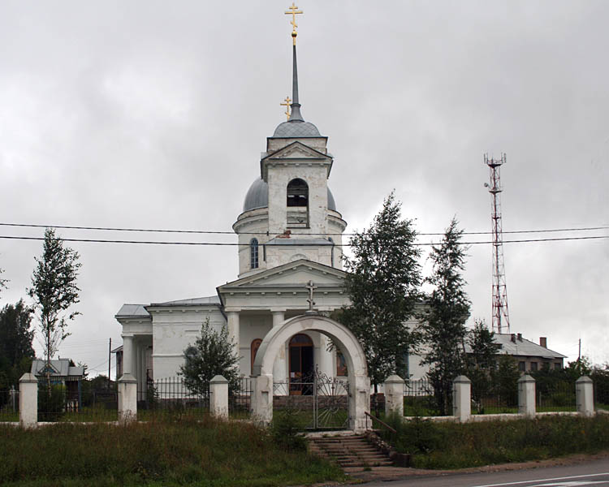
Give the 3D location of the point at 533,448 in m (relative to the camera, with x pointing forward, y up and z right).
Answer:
(19.59, -5.24, 5.86)

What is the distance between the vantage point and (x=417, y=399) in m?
25.3

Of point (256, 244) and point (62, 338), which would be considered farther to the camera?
point (256, 244)

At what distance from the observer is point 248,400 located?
26609 millimetres

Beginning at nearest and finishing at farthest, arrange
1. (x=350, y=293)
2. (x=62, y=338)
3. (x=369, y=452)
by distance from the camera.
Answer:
(x=369, y=452)
(x=350, y=293)
(x=62, y=338)

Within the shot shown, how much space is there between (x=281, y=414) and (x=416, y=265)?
30.0ft

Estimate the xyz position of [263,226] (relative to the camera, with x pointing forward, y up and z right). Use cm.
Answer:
(4638, 101, -248)

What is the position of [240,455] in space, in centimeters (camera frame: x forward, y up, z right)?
(1717, -476, -143)

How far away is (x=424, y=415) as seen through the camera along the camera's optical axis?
76.0 ft

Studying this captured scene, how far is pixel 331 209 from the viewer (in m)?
49.9

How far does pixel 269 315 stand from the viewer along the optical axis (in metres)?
37.8

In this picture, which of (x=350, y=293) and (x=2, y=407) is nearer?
(x=2, y=407)

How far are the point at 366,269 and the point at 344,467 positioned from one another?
950 centimetres

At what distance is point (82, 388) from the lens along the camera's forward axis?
100.0 ft

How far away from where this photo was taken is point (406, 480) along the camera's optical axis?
1602 centimetres

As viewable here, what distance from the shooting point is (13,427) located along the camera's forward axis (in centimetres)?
1786

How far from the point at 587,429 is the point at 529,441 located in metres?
2.29

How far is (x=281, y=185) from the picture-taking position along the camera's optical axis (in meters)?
37.6

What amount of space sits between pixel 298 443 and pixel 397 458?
2362 mm

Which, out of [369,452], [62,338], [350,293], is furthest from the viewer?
[62,338]

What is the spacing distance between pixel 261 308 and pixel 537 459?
18.2 meters

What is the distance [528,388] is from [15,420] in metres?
14.2

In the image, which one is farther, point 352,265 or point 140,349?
point 140,349
